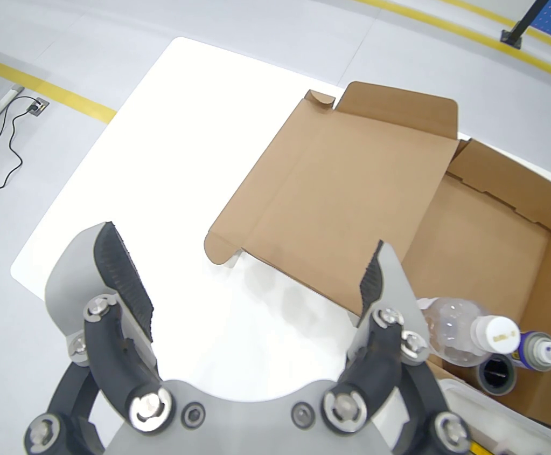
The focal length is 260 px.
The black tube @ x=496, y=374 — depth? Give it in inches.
12.0 in
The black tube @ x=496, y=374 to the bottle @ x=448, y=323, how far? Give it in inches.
5.8 in
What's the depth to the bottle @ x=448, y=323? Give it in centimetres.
24.9 cm
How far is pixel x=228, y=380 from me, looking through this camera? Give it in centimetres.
36.4 cm
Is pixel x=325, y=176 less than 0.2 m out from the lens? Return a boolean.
False
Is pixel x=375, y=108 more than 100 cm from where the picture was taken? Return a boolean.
False
